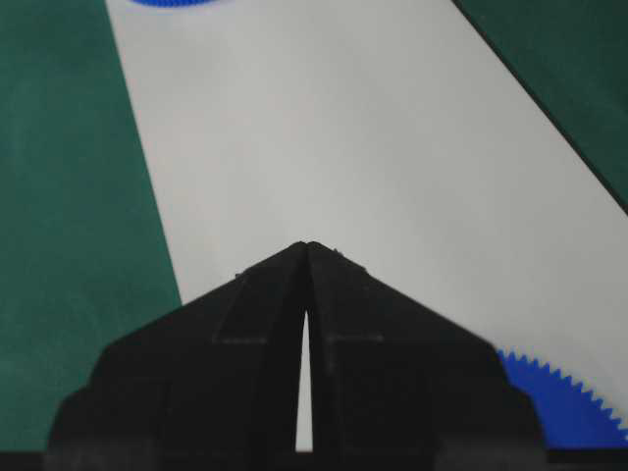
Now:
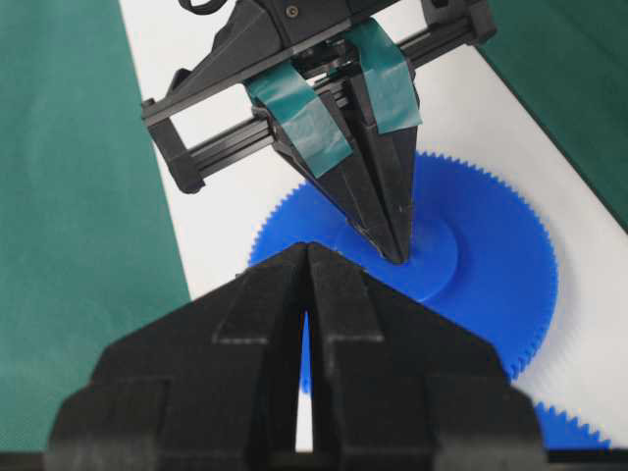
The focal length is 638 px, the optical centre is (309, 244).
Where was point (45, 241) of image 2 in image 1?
[28, 235]
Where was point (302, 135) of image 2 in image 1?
moved
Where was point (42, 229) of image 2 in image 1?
[24, 222]
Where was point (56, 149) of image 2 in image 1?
[36, 139]
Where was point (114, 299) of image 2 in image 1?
[100, 293]
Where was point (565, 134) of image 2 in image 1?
[560, 111]
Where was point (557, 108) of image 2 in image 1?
[552, 83]
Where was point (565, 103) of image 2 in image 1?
[560, 78]
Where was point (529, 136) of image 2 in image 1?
[523, 114]
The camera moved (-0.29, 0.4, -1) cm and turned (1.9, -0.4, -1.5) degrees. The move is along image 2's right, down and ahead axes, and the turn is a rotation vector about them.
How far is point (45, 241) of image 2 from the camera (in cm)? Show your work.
Same point in image 1: (28, 235)
Lens distortion: small
Without the rotation = (28, 235) rotated by (-1.9, 0.4, 1.5) degrees = (33, 249)
Shift in x = 33 - 45 = -12 px
Pixels from centre = 33 - 309 = -276 px
Depth = (focal length * move right - pixels from centre * move ahead) / shift = (638 * (-0.29) - (-276) * (-1)) / (-12) = (-185.02 - 276) / (-12) = -461.02 / (-12) = 38.4 cm
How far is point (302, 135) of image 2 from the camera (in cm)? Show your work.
Same point in image 1: it moved, so can't triangulate
Depth by eye ≈ 21.4 cm
